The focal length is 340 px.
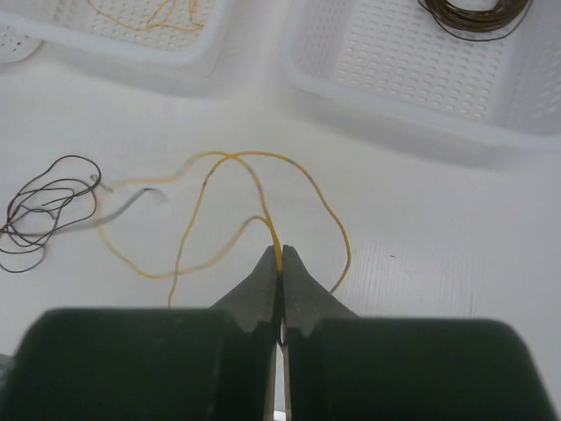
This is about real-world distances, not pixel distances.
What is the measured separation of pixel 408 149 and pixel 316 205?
0.400 feet

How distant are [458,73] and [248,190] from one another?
0.898ft

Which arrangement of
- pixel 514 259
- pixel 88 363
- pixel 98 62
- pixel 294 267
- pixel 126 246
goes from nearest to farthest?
pixel 88 363
pixel 294 267
pixel 514 259
pixel 126 246
pixel 98 62

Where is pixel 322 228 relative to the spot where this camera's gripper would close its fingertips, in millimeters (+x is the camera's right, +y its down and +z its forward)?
(47, -3, 234)

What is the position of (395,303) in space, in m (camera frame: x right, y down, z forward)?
(0.123, 0.094, 0.366)

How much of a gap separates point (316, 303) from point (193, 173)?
1.149 ft

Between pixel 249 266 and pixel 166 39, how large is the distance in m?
0.300

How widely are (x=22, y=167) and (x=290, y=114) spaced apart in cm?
34.8

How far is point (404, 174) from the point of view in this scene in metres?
0.381

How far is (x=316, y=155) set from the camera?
394mm

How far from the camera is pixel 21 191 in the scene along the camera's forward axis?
16.87 inches

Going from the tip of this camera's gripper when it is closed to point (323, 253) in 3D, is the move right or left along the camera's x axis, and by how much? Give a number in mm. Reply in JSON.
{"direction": "right", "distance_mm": 48}

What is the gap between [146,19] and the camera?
0.432 metres

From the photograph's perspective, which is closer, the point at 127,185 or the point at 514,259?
the point at 514,259

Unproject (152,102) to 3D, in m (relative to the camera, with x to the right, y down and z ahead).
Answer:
(-0.161, -0.141, 0.424)

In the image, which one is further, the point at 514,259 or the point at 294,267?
the point at 514,259

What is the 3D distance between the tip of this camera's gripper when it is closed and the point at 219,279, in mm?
256

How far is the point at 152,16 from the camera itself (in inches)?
16.98

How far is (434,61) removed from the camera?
15.32 inches

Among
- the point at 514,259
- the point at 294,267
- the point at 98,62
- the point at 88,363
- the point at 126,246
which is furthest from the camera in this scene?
the point at 98,62

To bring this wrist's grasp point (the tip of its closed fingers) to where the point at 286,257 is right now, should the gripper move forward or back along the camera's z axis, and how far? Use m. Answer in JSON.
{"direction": "back", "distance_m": 0.021}

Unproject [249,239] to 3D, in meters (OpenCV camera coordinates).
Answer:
(-0.037, 0.027, 0.391)

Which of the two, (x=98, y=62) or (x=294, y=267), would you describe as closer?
(x=294, y=267)

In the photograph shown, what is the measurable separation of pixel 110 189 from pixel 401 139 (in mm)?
350

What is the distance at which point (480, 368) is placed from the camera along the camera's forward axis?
31mm

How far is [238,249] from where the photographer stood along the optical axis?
0.391 m

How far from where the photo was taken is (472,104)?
379 mm
